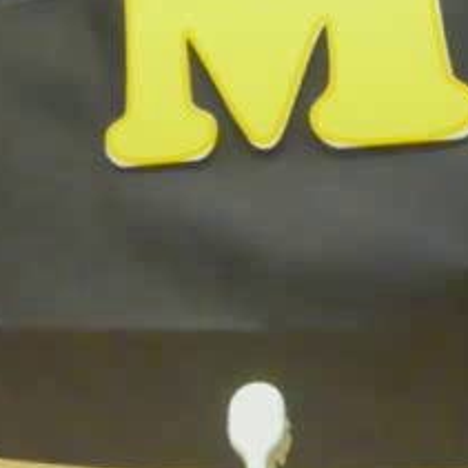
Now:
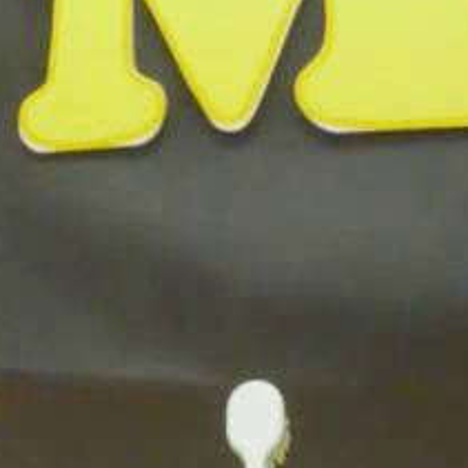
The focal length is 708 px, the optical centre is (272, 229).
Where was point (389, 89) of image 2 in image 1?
[376, 116]
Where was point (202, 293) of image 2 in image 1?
[248, 266]
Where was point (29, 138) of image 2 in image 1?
[114, 156]
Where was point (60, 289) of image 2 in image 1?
[143, 267]
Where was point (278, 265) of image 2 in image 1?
[302, 244]
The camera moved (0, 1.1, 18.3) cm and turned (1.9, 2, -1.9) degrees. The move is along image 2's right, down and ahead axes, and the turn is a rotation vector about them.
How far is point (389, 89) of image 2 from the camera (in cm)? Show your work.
Same point in image 1: (376, 116)
Lens distortion: too large to triangulate
Depth by eye ≈ 44.1 cm
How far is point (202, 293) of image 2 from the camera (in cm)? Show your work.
Same point in image 1: (248, 266)
Lens distortion: too large to triangulate
Depth by eye ≈ 46.0 cm
